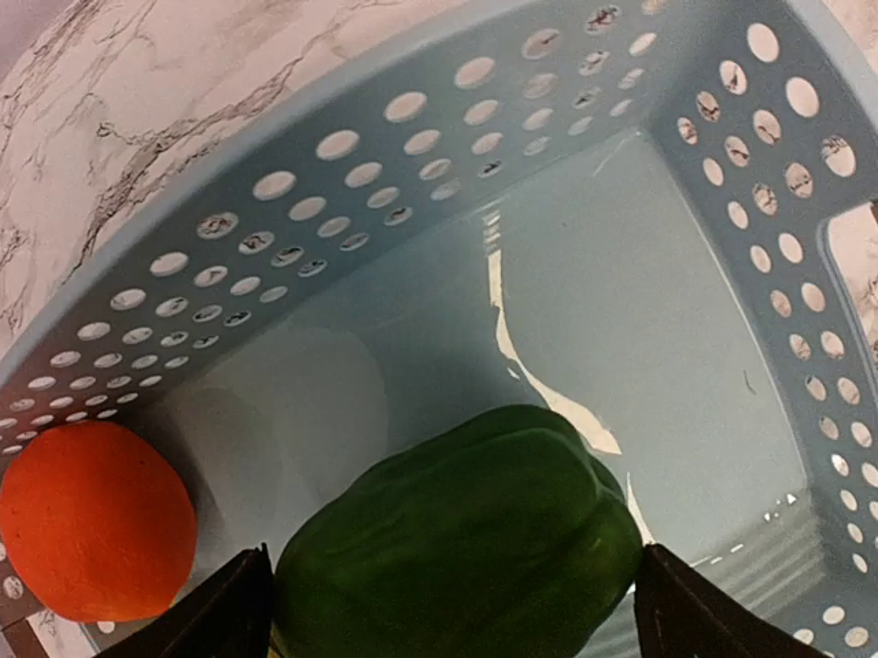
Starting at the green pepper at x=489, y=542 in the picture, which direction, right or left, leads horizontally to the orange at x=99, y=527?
left
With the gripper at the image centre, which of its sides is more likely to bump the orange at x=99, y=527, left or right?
left
